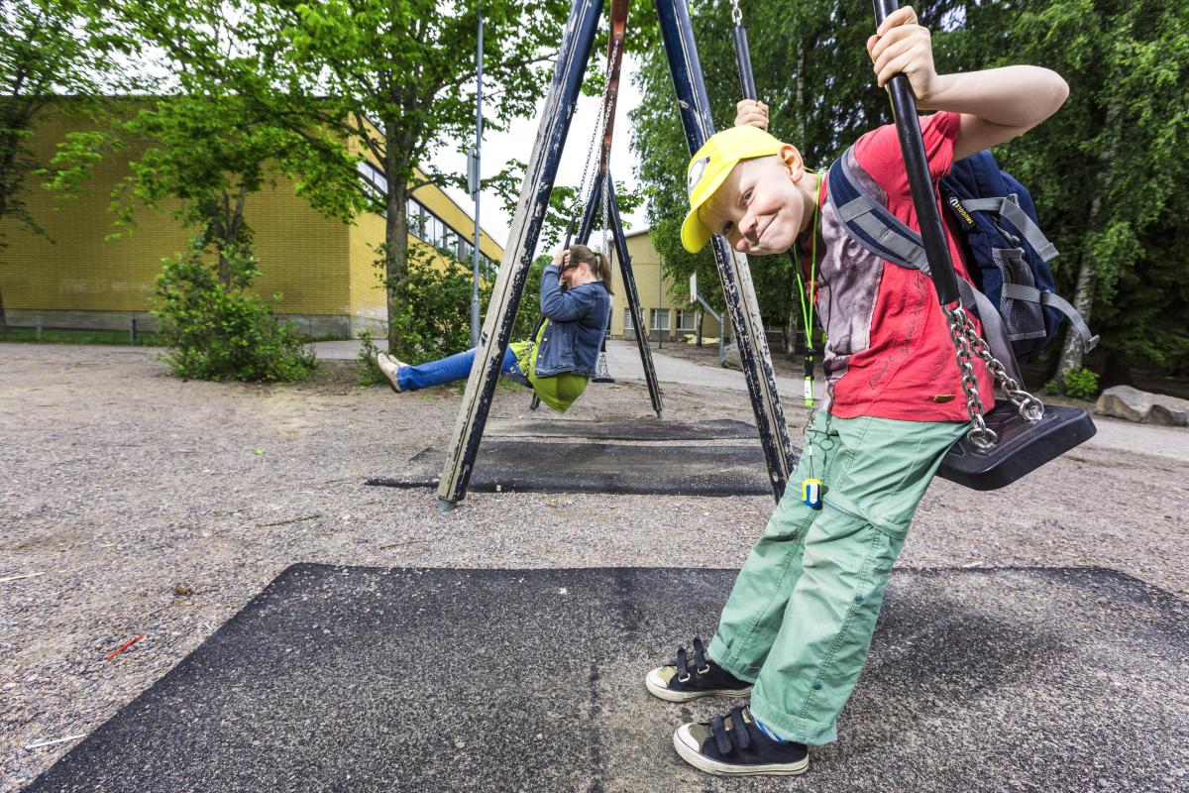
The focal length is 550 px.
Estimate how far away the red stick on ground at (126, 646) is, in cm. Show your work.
Edges: (105, 659), (142, 634)
Actual size ≈ 13.9 cm
Size in the image = √((142 − 105)² + (659 − 634)²) = 45 px
Depth = focal length × actual size / size in the image = 550 × 13.9 / 45 = 169.9 cm
